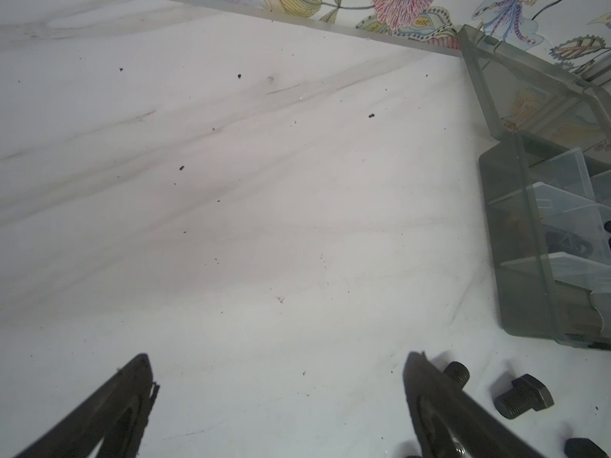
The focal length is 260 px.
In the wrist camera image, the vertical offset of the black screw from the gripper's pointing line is 13.1 cm down.
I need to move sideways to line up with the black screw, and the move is 20.5 cm to the right.
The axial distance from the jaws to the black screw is 6.8 cm.
